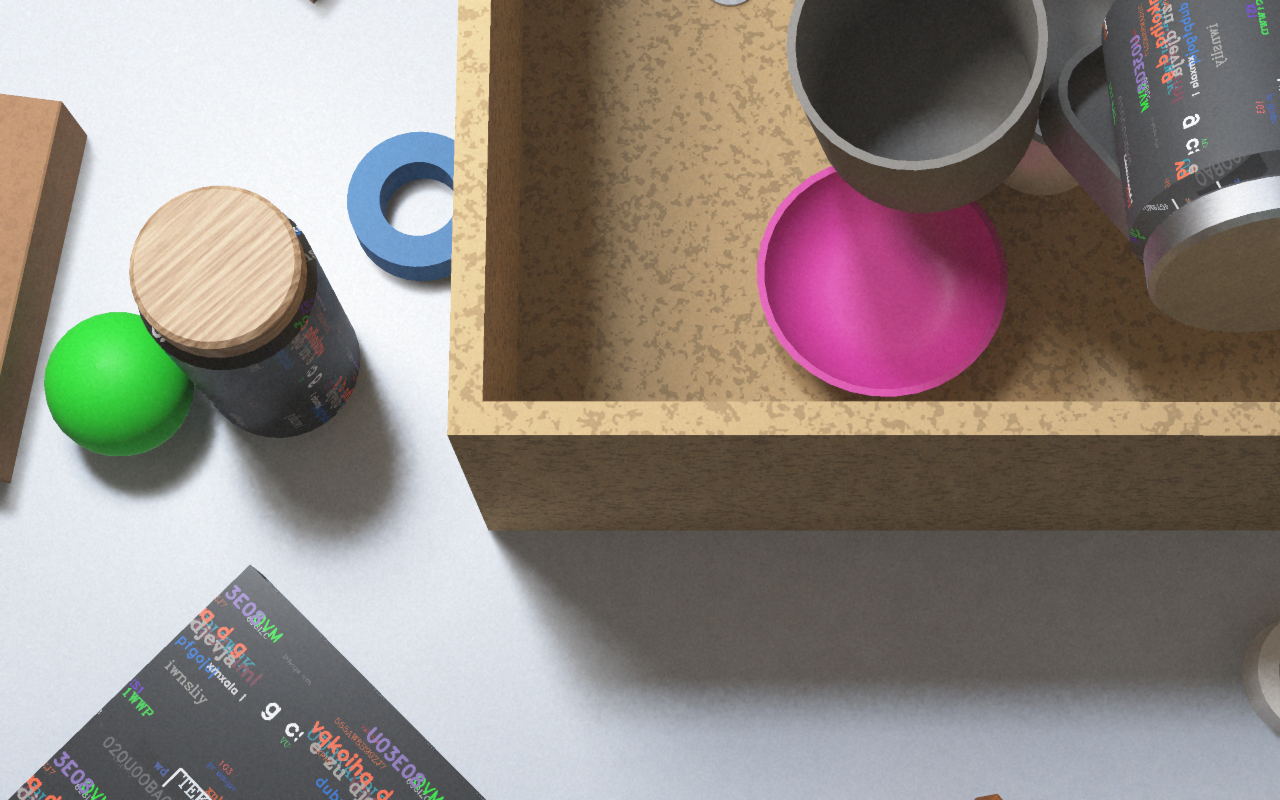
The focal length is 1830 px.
In the comparison between the bowl at pixel [879, 288] and the spot at [1203, 35], the closer to the camera is the spot at [1203, 35].
The spot at [758, 256] has a depth from the camera of 73.4 cm.
The vector from the spot at [1203, 35] to the ball at pixel [115, 386] has a length of 40.7 cm.
Measured from the camera, the closer of the jar at pixel [245, 310] and the spot at [978, 714] is the jar at pixel [245, 310].
The estimated depth of the ball at pixel [115, 386] from the camera is 69.2 cm.
The camera is separated from the spot at [511, 220] by 71.1 cm.
The spot at [957, 55] sits 69.5 cm from the camera.
The z-distance from the camera to the spot at [3, 459] is 72.6 cm.
